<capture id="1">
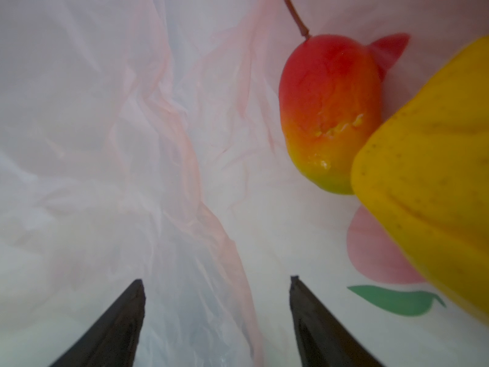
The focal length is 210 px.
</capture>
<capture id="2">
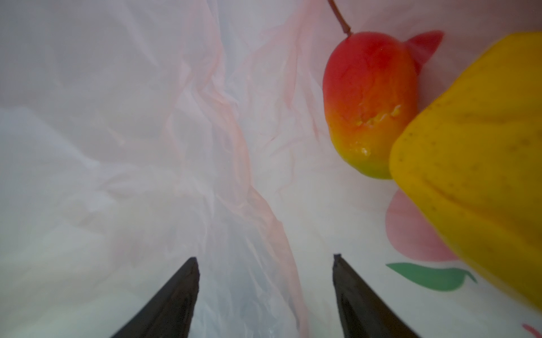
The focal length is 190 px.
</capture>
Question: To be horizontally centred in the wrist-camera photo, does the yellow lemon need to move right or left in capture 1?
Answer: left

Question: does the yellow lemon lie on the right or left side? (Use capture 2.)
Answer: right

